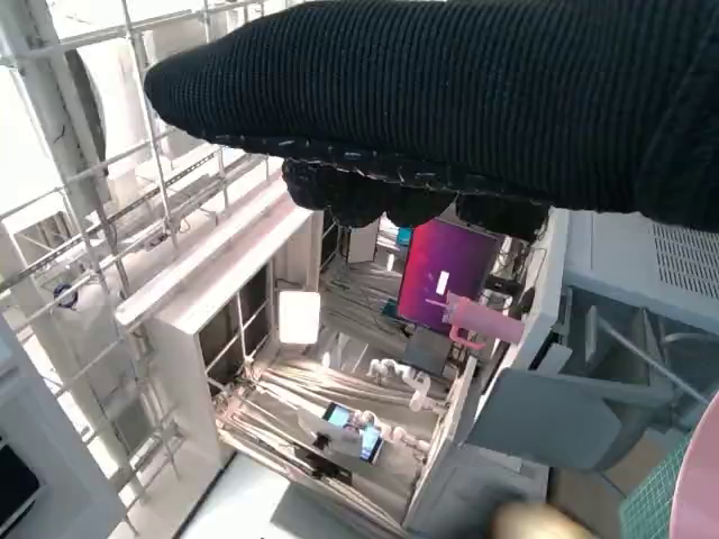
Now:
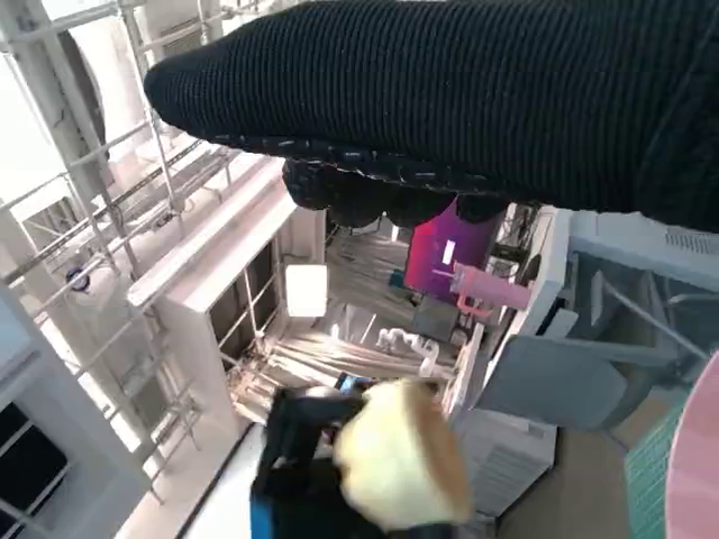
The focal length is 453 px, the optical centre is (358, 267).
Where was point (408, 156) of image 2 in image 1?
on the gripper
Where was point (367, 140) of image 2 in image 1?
on the gripper
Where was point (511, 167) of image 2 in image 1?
on the gripper
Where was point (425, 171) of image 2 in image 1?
on the gripper
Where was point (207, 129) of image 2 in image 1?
on the gripper
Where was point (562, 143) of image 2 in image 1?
on the gripper
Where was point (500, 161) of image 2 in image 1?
on the gripper
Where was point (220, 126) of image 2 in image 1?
on the gripper
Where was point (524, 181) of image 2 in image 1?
on the gripper
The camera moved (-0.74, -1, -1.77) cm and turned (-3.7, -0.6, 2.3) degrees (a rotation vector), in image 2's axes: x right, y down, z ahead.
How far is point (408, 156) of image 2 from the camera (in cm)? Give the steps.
Same point in image 1: it moves with the camera, so can't triangulate
Depth by eye ≈ 6.6 cm
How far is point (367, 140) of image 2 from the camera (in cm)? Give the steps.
Same point in image 1: it moves with the camera, so can't triangulate
Depth by eye ≈ 6.7 cm
